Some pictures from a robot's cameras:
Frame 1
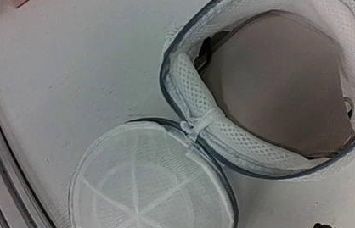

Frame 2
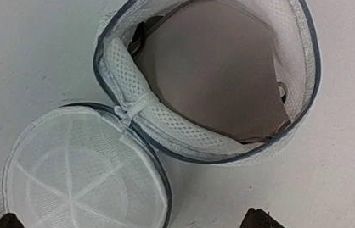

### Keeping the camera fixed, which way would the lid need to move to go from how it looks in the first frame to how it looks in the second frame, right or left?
left

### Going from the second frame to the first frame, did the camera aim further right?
no

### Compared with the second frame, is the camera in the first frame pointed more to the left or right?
left

